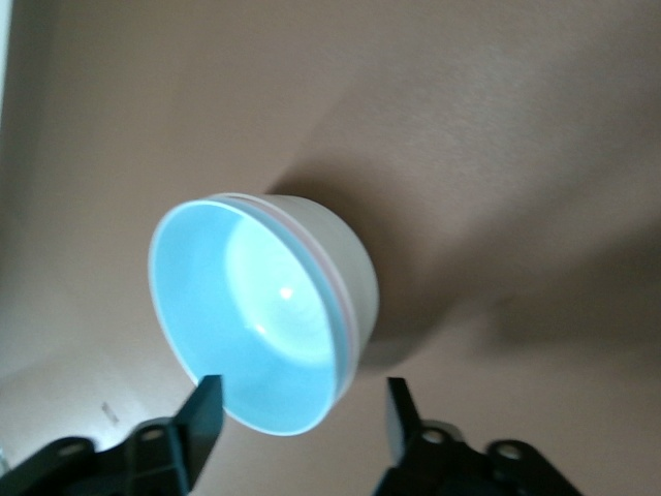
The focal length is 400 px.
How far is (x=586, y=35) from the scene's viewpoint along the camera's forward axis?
133 millimetres

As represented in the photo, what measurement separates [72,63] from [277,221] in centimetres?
24.4

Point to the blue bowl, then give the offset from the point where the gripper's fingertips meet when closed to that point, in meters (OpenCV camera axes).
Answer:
(247, 319), offset (-0.043, -0.016, 0.086)

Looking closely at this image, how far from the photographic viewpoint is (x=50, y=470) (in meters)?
0.10

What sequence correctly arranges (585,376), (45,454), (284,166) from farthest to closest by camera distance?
(284,166), (585,376), (45,454)

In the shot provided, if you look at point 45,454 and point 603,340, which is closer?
point 45,454

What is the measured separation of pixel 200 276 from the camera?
23.1 centimetres

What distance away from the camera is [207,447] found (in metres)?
0.14

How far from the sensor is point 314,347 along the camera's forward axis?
233mm

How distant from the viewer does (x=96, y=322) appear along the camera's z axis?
410mm

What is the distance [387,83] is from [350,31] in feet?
0.09

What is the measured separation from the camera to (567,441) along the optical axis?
0.590ft

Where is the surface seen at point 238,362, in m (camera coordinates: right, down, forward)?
(-0.056, 0.066, 0.234)

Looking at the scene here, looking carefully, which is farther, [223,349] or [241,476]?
[241,476]

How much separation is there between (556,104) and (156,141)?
23.7 cm

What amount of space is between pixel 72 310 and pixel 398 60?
1.432 feet

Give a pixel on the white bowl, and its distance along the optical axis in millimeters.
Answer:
[341,248], 181 millimeters

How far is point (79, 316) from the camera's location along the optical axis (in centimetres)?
42.9

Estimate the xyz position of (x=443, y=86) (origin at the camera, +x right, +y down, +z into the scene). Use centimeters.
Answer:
(4.5, -6.6, 16.2)
